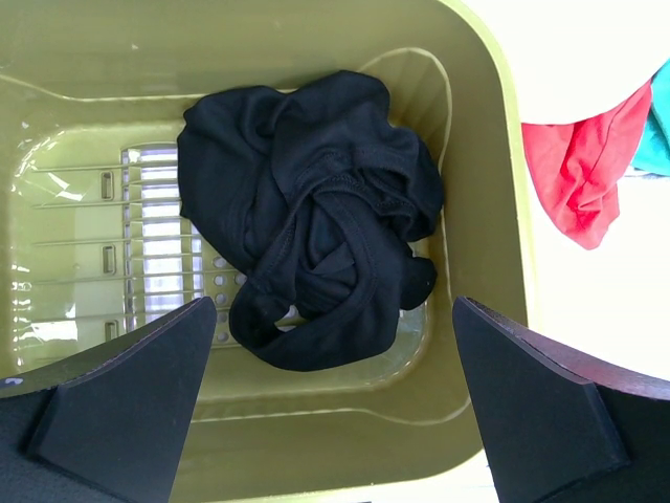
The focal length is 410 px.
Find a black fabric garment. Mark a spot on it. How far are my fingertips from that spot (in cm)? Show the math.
Where the fingertips would meet: pixel (333, 305), depth ≈ 14.9 cm
Black fabric garment: pixel (310, 193), depth ≈ 28.3 cm
Ahead = object depth − fingertip depth = 28.3 − 14.9 = 13.4 cm
Right of the fingertips ≈ -1.7 cm
Down from the fingertips ≈ -6.1 cm
Distance = √(ahead² + right² + down²) = √(13.4² + (-1.7)² + (-6.1)²) = 14.8 cm
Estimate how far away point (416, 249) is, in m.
0.35
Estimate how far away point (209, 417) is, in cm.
31.7
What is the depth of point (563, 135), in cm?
37.7
